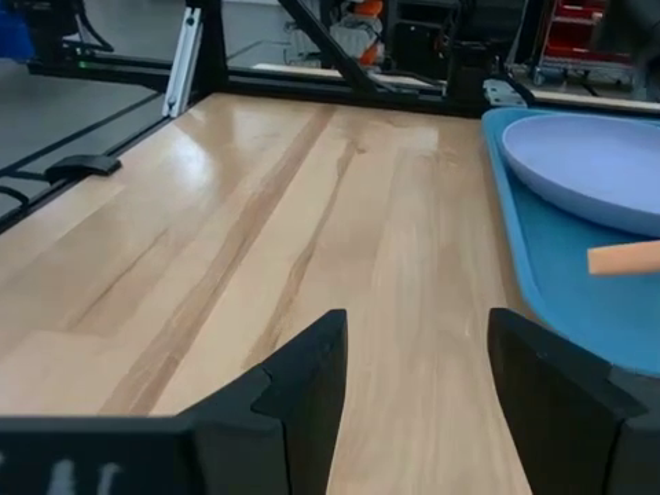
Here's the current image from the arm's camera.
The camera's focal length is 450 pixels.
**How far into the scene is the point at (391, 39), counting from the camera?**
121.6 inches

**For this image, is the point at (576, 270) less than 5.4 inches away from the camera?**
No

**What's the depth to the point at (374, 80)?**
23.3 inches

